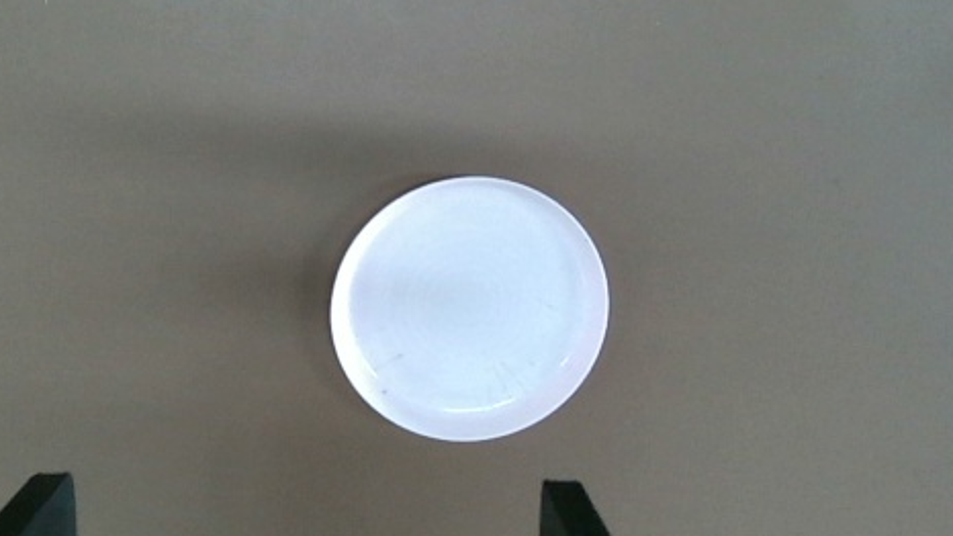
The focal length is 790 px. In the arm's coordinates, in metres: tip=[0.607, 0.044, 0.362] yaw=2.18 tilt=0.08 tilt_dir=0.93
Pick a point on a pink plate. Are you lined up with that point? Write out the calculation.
Pink plate: at (469, 309)
Spot straight below the gripper: (331, 195)
Error right in the picture ≈ 0.092 m
Error up in the picture ≈ -0.080 m
Picture right, in the arm's axes = (cos(yaw), sin(yaw)) = (cos(2.18), sin(2.18)) = (-0.572, 0.820)
Picture up, in the arm's axes = (-sin(yaw), cos(yaw)) = (-0.820, -0.572)
Move = error right * picture right + error up * picture up = 0.092 * (-0.572, 0.820) + (-0.080) * (-0.820, -0.572) = (0.013, 0.121) m
New position = tip + move = (0.607, 0.044) + (0.013, 0.121) = (0.620, 0.165) m
Length of the move = sqrt(0.013^2 + 0.121^2) = 0.122 m
Lined up (within 0.02 m)? 0.122 >= 0.02, so no
